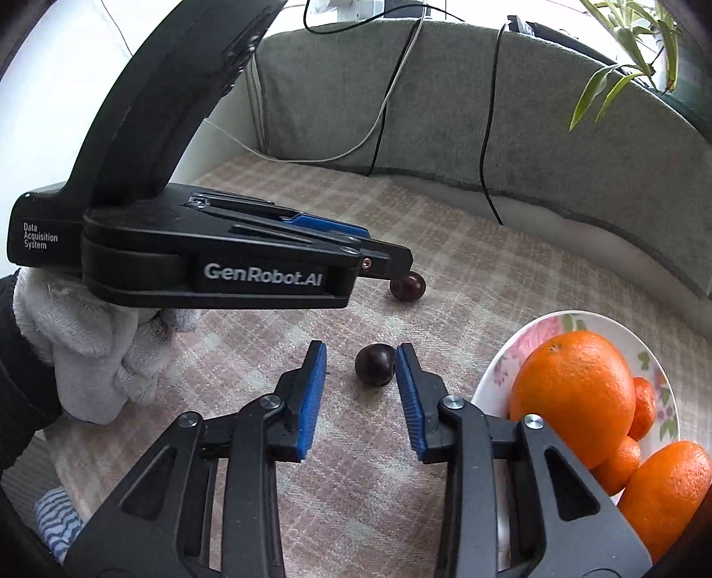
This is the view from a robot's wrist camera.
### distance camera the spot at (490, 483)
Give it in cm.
4.3 cm

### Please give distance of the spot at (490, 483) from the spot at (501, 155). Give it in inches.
10.7 in

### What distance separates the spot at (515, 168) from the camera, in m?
0.222 m

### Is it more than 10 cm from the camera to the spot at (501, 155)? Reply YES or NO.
YES

